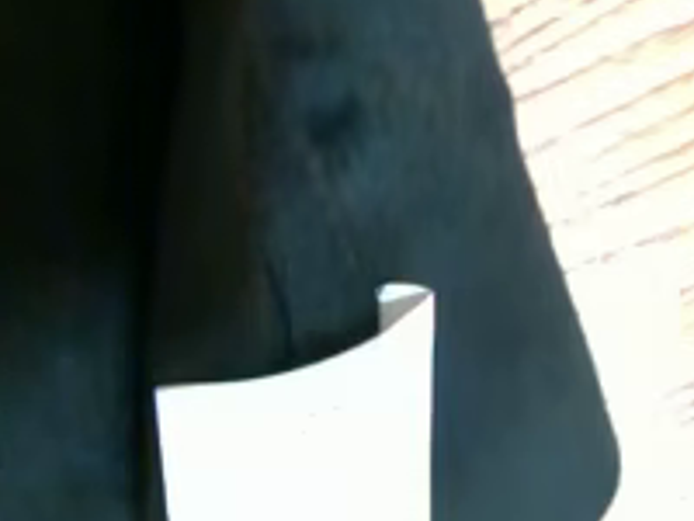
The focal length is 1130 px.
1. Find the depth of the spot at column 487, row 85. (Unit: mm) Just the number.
188
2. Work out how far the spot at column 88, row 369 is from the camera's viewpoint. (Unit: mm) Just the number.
184
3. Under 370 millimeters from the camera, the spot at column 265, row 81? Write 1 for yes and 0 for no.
1
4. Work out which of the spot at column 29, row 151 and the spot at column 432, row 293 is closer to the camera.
spot at column 29, row 151
